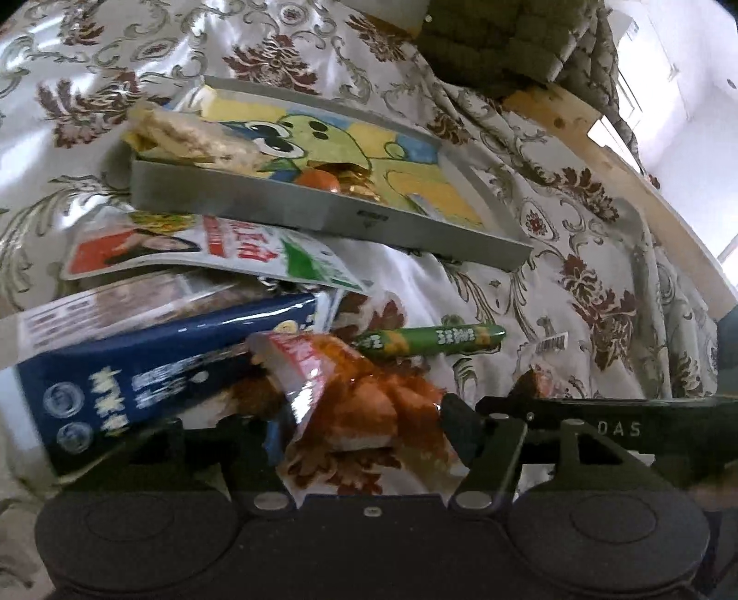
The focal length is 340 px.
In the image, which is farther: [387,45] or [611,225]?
[387,45]

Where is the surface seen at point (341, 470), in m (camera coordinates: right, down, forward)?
(-0.014, 0.067, 0.141)

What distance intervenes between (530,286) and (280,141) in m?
0.305

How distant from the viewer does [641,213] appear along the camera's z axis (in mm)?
390

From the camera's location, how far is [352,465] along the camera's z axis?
5.73 inches

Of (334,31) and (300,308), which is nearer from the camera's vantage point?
(300,308)

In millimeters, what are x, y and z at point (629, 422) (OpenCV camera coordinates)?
(105, 43, 108)

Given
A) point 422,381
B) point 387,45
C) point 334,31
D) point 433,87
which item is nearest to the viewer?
point 422,381

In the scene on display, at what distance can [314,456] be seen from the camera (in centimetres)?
13.9

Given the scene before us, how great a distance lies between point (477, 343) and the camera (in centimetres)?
24.8

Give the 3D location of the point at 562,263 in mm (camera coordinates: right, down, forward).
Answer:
(248, -72, 399)

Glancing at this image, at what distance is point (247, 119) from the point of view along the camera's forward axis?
1.066 ft

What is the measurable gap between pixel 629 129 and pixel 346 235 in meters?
1.003

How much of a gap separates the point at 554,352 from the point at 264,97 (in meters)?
0.438

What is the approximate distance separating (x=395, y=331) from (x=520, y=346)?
133 millimetres

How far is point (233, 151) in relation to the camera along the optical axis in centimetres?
19.5

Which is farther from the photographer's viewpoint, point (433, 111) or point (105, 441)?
point (433, 111)

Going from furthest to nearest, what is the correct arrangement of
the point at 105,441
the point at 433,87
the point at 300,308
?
the point at 433,87
the point at 300,308
the point at 105,441

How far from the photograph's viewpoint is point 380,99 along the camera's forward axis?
533mm

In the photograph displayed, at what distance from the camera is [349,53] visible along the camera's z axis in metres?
0.508

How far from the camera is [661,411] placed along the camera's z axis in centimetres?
9.8

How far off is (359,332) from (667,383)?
0.388 m

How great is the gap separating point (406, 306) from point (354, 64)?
53.8 cm
